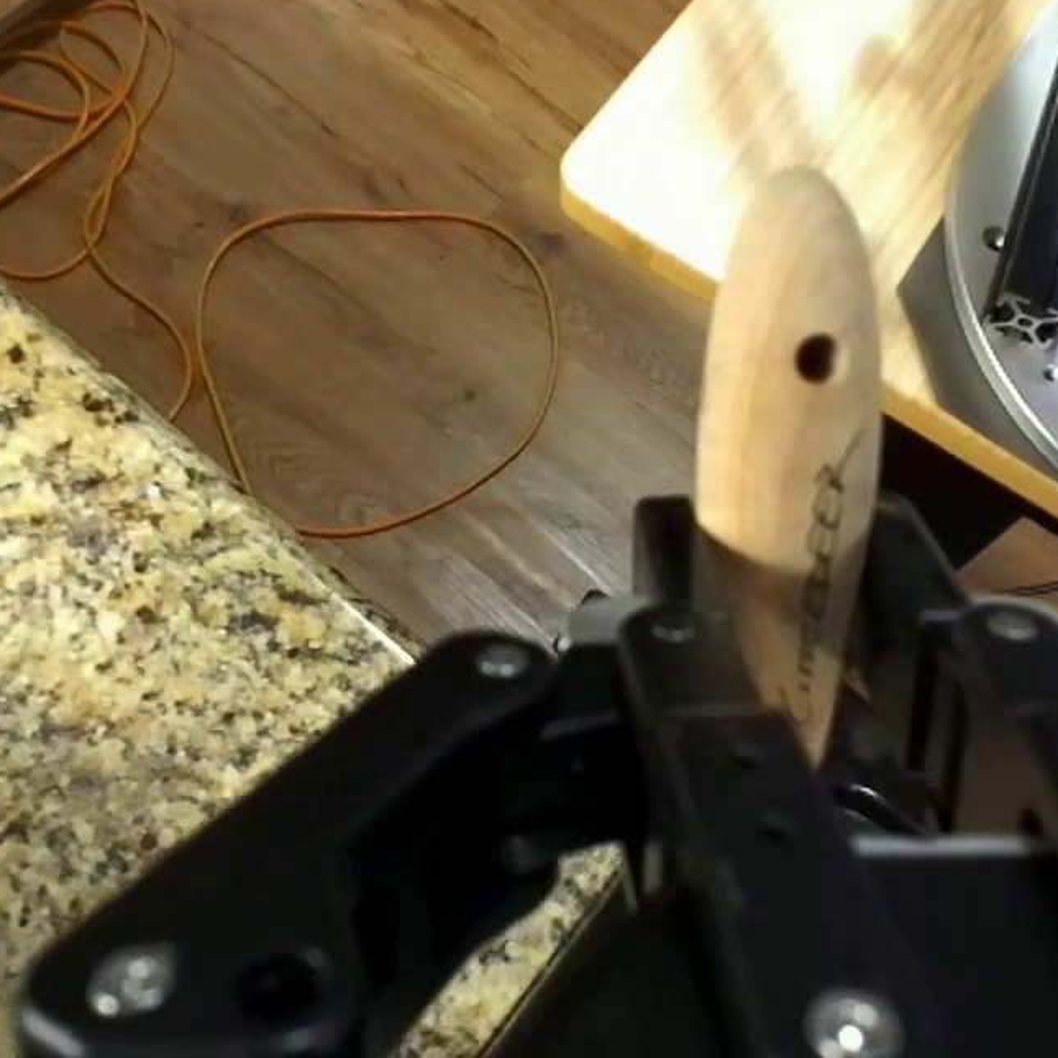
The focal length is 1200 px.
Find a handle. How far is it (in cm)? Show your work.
Pixel: (788, 420)
Opposite edges: (697, 454), (876, 469)
Apparent size = sqrt((876 - 697)^2 + (469 - 454)^2) = 180 px
Real size ≈ 2.2 cm
Depth = focal length * real size / apparent size = 1200 * 2.2 / 180 = 14.7 cm
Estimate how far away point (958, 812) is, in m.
0.12
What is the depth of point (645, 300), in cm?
146.3
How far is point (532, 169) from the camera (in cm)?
152.5
